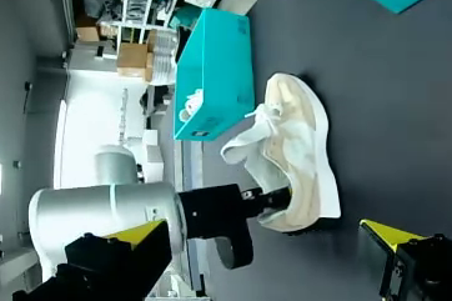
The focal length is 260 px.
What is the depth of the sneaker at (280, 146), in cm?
41.9
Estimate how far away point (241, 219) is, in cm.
31.8
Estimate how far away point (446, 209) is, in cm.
24.0
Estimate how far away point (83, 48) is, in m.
4.275
